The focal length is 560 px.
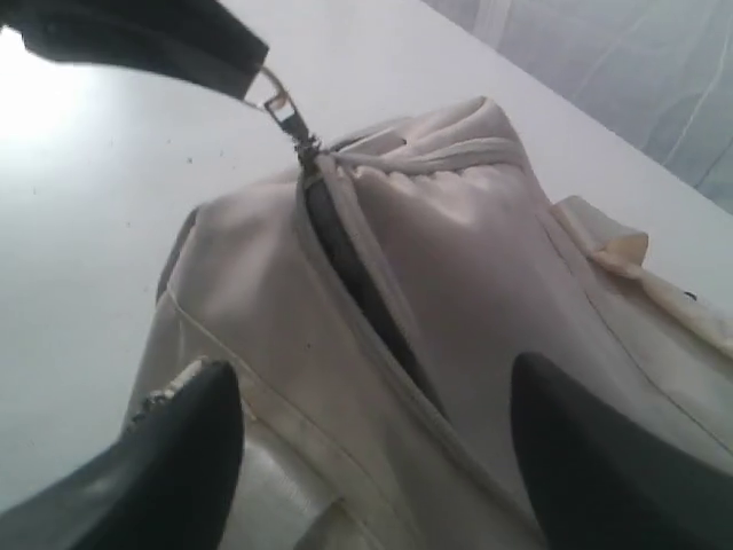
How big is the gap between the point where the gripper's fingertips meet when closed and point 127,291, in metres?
0.32

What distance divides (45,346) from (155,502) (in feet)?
1.08

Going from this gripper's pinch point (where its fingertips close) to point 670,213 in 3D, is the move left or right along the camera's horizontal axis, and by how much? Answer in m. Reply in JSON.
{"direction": "right", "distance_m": 0.312}

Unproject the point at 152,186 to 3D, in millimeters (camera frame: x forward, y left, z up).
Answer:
(480, 179, 55)

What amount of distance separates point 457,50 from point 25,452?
0.69 m

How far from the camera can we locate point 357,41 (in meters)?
0.76

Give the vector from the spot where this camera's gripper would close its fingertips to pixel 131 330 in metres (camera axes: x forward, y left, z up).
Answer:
(0.254, 0.156, -0.019)

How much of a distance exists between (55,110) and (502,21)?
654mm

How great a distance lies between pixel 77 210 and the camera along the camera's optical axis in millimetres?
446

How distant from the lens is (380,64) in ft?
2.36

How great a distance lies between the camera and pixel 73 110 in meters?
0.54

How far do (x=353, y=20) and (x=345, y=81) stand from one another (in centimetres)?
18.4

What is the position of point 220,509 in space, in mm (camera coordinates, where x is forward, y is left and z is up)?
(105, 27, -48)

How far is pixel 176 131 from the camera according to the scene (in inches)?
21.32

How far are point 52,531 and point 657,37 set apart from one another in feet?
2.66

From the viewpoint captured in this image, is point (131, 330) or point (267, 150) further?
point (267, 150)

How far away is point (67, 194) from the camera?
457 millimetres

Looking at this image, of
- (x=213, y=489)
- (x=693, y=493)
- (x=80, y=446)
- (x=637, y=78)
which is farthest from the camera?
(x=637, y=78)

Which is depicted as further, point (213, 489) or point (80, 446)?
point (80, 446)

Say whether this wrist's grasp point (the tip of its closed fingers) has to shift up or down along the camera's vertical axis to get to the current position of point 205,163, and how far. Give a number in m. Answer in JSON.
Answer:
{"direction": "up", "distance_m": 0.113}

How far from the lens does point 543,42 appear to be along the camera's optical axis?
837 mm

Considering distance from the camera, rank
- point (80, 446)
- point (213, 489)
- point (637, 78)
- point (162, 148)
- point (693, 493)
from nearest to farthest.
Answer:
point (693, 493), point (213, 489), point (80, 446), point (162, 148), point (637, 78)

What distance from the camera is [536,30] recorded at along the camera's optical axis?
841 millimetres

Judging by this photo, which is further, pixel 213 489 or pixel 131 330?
pixel 131 330

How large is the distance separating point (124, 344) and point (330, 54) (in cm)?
48.0

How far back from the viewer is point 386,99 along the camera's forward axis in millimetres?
658

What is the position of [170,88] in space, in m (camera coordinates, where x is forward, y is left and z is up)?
(0.594, 0.204, 0.170)
